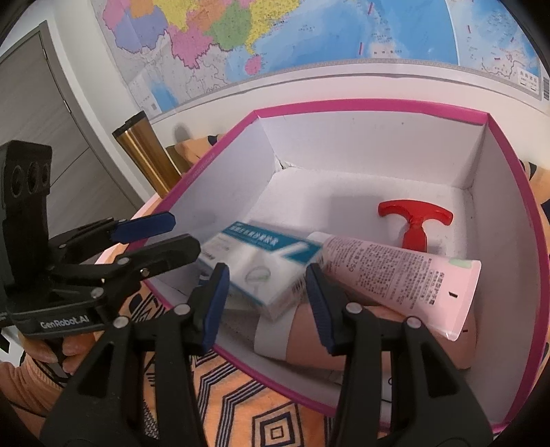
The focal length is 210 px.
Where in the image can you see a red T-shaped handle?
(414, 217)

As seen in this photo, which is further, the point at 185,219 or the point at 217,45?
the point at 217,45

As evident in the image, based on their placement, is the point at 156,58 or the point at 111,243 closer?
the point at 111,243

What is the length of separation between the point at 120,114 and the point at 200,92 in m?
0.582

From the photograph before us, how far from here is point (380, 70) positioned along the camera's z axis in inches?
6.74

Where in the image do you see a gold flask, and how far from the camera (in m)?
[148, 155], 0.368 m

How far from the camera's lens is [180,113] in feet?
1.450

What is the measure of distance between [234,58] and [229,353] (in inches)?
13.94

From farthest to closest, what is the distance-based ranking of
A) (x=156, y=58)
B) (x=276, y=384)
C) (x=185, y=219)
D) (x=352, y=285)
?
(x=156, y=58), (x=185, y=219), (x=352, y=285), (x=276, y=384)

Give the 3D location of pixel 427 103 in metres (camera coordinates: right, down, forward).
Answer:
(0.153, -0.107, 0.136)

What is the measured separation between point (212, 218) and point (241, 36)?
0.859ft

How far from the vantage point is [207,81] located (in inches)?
12.68

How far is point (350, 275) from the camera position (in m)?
0.141

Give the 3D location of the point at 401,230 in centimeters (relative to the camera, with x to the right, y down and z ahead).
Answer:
(13.5, 1.4, 18.2)

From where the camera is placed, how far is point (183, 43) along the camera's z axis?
0.270 metres

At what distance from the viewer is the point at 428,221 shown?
172 mm

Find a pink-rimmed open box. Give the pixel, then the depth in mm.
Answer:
(378, 103), 170 mm

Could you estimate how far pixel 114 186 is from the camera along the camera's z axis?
1.107 meters

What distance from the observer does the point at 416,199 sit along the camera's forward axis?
19.5 cm

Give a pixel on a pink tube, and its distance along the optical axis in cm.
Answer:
[406, 282], 10.8 cm

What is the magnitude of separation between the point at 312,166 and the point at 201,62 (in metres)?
0.274
